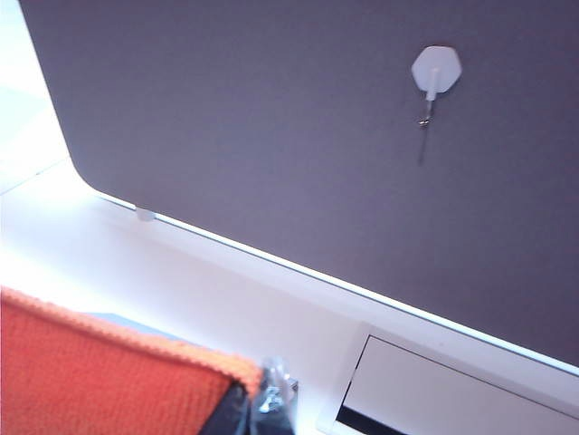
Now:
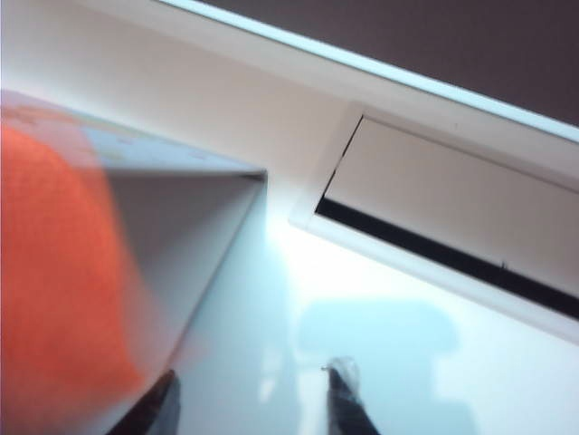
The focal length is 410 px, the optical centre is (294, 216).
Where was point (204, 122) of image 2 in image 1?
[249, 339]
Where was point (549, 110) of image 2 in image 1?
[510, 337]
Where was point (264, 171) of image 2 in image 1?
[296, 383]
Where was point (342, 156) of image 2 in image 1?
[355, 369]
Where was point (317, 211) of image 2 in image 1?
[338, 418]
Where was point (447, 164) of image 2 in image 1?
[438, 378]
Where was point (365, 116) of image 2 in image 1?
[372, 335]
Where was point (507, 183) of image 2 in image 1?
[487, 396]
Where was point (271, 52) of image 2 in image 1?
[299, 282]
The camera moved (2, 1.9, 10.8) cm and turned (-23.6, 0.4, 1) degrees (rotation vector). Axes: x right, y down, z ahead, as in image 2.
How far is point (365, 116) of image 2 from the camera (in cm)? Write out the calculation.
Same point in image 1: (372, 335)
Lens distortion: small
Corrected for the turn = (372, 335) rotated by (23.6, -0.4, -1) degrees = (367, 161)
Shift in y = 161 − 116 = 45 px
Pixels from centre = 161 − 216 = -55 px
Depth = (focal length × move down − pixels from centre × move ahead) ÷ shift = (410 × 1.9 − (-55) × 10.8) ÷ 45 = (779 − (-594)) ÷ 45 = 1373 ÷ 45 = 30.5 cm
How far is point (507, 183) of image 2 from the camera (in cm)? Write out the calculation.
Same point in image 1: (487, 396)
Lens distortion: small
Corrected for the turn = (487, 396) rotated by (23.6, -0.4, -1) degrees = (469, 213)
Shift in x = 469 − 507 = -38 px
Pixels from centre = 469 − 294 = 175 px
Depth = (focal length × move right − pixels from centre × move ahead) ÷ shift = (410 × 2 − 175 × 10.8) ÷ (-38) = (820 − 1890) ÷ (-38) = -1070 ÷ (-38) = 28.2 cm
